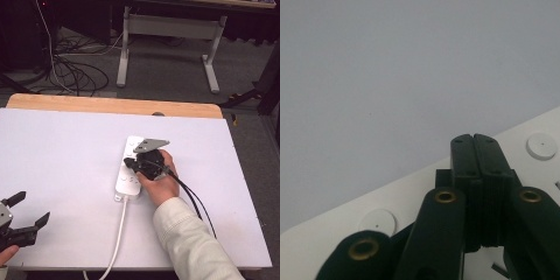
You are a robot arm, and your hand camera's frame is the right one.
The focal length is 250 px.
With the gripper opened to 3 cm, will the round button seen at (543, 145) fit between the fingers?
yes
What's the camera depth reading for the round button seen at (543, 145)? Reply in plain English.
The round button seen at (543, 145) appears at a camera distance of 12.6 cm.
